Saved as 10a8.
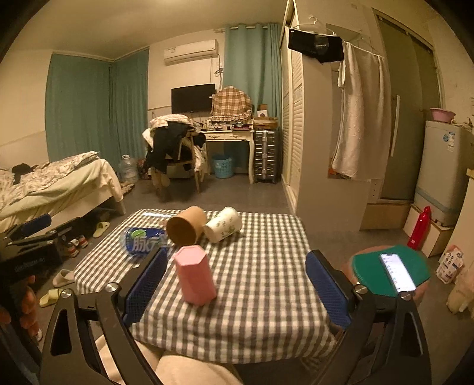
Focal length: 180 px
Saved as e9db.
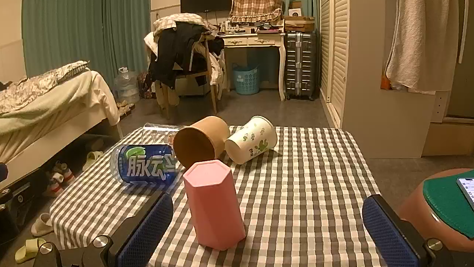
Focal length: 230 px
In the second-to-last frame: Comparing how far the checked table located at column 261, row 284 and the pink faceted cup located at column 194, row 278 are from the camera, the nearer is the pink faceted cup.
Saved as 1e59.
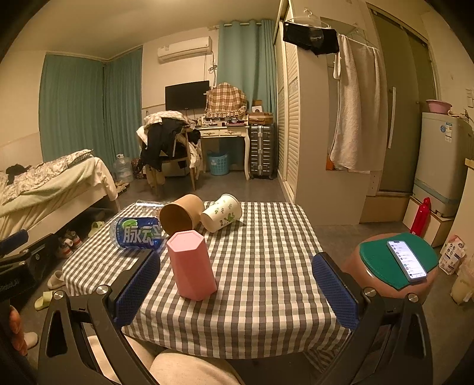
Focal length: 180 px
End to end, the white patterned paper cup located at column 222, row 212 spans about 103 millimetres.
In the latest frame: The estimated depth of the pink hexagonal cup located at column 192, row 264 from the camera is 227 millimetres.
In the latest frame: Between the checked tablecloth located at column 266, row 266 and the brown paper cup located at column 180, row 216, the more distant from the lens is the brown paper cup.
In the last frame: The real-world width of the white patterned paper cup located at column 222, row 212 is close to 61 millimetres.
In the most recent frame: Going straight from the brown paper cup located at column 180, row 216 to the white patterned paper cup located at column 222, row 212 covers 111 millimetres.
